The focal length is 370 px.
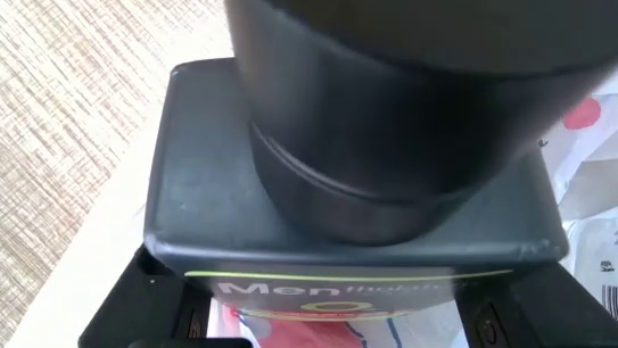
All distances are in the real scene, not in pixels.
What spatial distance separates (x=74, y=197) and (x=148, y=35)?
7.5cm

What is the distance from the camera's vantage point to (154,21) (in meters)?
0.159

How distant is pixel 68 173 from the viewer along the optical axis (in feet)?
0.470

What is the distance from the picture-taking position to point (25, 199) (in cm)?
13.9

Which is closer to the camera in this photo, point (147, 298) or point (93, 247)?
point (147, 298)

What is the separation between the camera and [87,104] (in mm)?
149

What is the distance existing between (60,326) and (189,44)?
0.410ft

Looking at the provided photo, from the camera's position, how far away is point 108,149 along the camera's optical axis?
0.483ft

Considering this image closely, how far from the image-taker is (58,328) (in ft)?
0.444

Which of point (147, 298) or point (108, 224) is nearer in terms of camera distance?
point (147, 298)

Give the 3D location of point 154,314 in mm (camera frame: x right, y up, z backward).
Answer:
(-32, -29, -74)

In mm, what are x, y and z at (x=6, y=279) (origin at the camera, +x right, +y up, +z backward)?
(-115, -40, -134)

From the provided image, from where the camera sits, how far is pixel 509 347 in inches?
3.06

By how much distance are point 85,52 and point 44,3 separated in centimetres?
2.8

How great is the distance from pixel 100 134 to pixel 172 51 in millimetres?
46

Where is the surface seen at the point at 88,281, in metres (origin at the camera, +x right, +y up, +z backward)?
(-0.086, -0.042, -0.140)

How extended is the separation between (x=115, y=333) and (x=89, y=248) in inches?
3.37

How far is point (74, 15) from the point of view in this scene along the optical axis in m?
0.153

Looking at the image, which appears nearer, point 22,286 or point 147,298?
point 147,298

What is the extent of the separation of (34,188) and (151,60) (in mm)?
70

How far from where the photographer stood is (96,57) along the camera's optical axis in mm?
152
